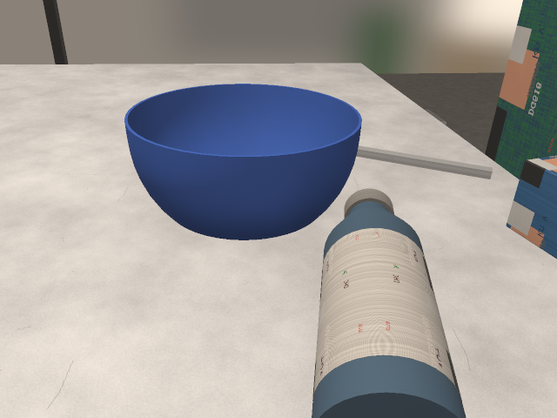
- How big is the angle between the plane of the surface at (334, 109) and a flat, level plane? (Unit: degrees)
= 89
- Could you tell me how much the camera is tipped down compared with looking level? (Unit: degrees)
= 29
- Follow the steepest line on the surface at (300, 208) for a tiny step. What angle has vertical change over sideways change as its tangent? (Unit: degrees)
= 70
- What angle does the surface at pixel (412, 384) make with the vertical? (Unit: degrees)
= 83
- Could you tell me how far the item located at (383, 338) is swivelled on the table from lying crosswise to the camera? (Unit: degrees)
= 83
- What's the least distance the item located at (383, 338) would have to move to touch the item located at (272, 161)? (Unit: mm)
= 13
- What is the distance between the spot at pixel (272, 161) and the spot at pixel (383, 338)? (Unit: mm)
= 129
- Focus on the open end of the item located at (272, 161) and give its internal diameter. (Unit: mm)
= 157
